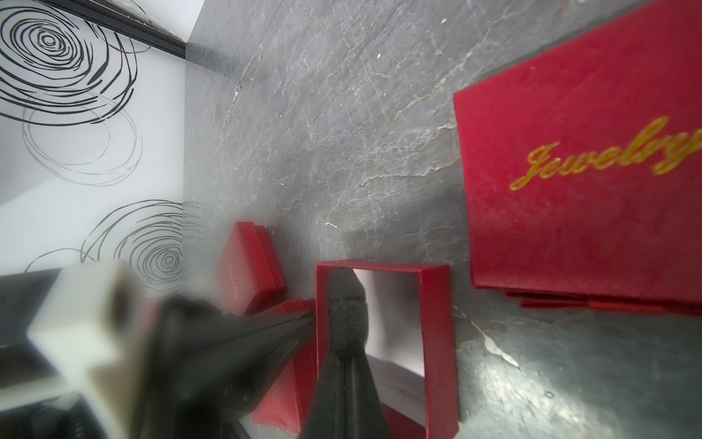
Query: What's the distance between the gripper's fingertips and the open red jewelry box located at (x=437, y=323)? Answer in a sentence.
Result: I estimate 5 centimeters.
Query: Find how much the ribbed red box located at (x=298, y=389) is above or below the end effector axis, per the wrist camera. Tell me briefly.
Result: Target offset 9 centimeters down.
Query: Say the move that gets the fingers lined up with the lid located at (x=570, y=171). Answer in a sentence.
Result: Move 8 centimeters to the right and 6 centimeters up.
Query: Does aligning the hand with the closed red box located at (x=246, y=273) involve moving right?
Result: no
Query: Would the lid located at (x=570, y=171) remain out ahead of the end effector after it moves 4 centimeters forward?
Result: no
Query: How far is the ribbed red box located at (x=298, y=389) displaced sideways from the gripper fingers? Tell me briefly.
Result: Around 3 centimeters to the left.
